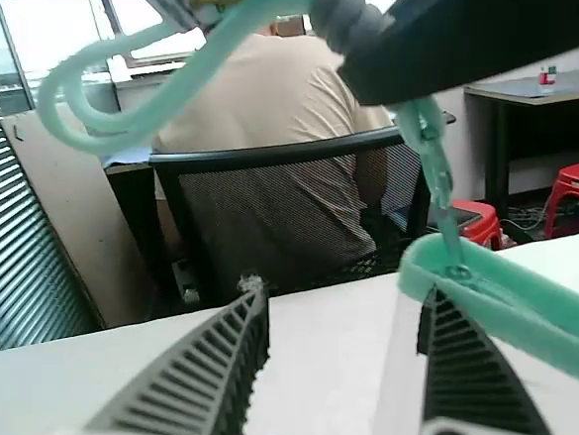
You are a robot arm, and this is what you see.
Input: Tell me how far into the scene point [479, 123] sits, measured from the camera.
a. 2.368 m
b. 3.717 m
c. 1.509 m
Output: a
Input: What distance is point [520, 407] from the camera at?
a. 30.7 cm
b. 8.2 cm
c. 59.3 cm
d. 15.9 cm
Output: b
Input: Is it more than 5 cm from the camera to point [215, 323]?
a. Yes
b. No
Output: a
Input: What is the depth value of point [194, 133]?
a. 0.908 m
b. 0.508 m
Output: a
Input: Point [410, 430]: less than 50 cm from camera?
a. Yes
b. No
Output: a
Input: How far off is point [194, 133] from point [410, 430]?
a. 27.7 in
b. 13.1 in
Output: a
